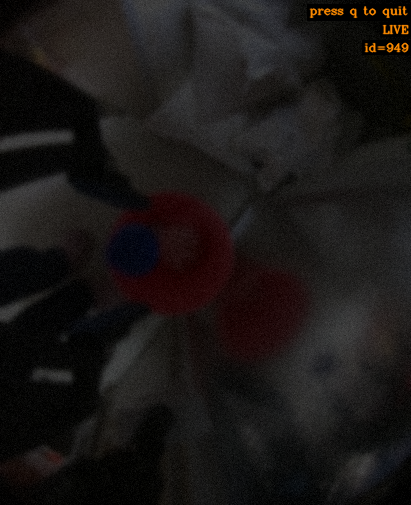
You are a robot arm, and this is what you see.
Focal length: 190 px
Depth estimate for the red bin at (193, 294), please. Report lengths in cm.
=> 37.8 cm
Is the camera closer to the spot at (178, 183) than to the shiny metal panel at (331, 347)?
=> no
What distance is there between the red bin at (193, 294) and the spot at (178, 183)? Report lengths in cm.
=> 32.2 cm
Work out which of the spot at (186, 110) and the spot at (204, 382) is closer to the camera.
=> the spot at (204, 382)
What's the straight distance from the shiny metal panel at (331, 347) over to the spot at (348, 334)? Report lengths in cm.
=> 1.6 cm
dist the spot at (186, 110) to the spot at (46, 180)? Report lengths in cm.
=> 52.4 cm
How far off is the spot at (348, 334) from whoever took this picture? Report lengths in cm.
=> 9.4 cm
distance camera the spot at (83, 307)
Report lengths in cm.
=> 46.4 cm
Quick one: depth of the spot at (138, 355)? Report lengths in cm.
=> 60.2 cm
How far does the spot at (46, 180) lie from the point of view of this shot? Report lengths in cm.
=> 48.7 cm
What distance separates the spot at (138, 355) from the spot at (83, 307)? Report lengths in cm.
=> 28.0 cm
